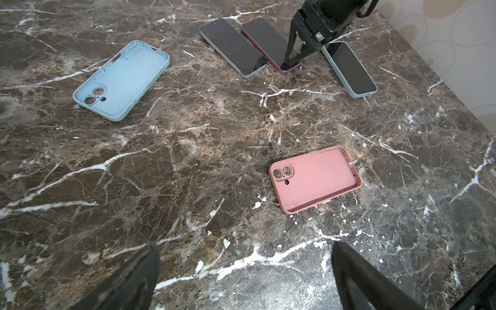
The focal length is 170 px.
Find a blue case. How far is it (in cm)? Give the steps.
Location: (122, 80)
Opposite edges: (104, 63), (142, 96)
Span in the image = √((142 − 104)² + (96 − 63)²) = 50 px
Actual span ≈ 8.6 cm
Depth = focal length × actual span / span in the image = 170 × 8.6 / 50 = 29.2 cm
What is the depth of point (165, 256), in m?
0.206
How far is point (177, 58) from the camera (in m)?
0.327
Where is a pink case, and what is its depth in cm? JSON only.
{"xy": [315, 180], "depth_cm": 28.0}
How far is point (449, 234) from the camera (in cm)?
28.8
